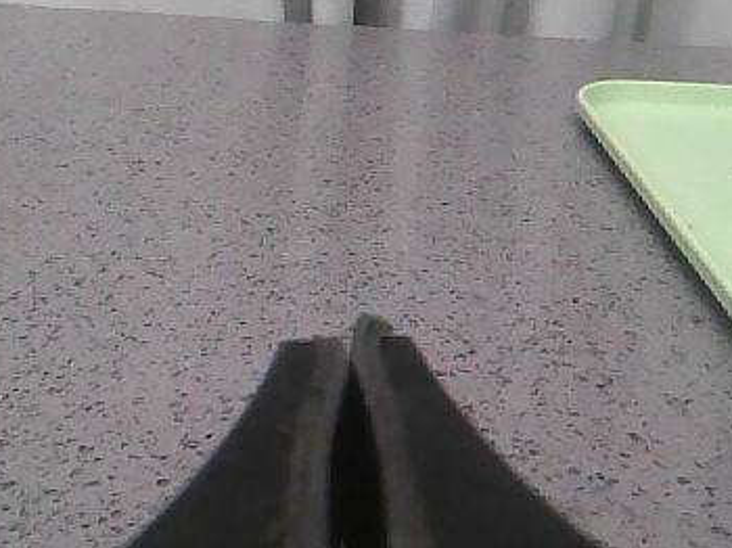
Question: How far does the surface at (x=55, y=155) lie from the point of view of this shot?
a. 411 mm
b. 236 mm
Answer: a

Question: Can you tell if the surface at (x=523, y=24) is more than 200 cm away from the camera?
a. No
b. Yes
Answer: a

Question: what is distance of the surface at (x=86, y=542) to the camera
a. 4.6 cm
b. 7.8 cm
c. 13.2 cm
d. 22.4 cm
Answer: d

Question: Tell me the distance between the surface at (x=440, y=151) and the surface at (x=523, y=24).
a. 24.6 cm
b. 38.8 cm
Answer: a

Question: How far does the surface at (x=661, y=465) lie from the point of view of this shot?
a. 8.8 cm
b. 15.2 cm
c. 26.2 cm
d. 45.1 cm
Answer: c

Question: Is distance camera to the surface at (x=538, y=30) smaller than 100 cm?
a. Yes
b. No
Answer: a

